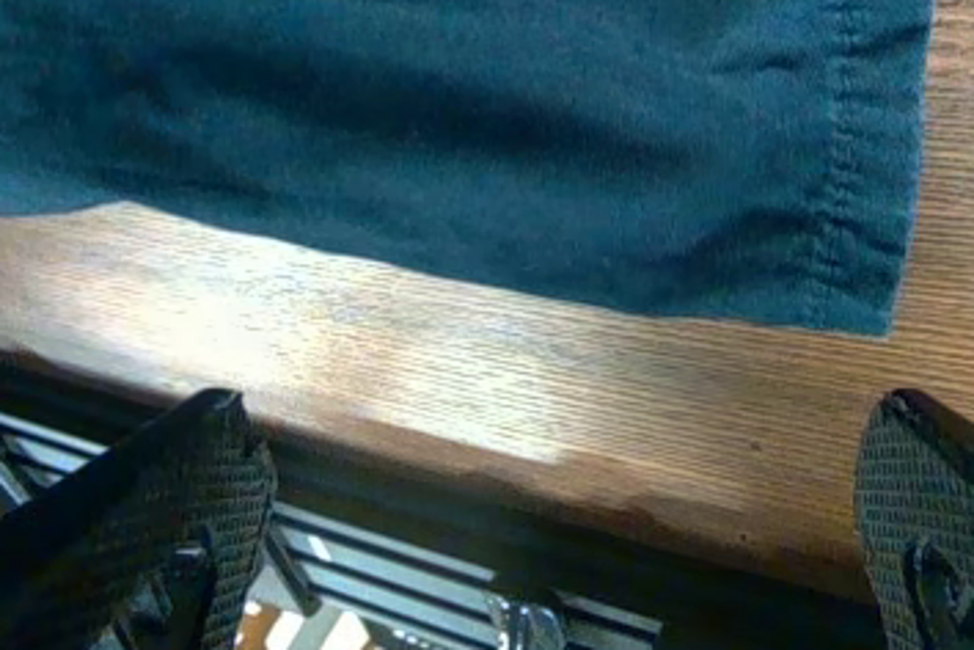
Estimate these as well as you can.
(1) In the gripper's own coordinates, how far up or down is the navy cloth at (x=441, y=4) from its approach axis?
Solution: Up: 4 centimetres
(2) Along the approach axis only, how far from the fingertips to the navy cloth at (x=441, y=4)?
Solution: 8 centimetres
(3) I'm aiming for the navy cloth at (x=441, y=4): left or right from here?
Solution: Left
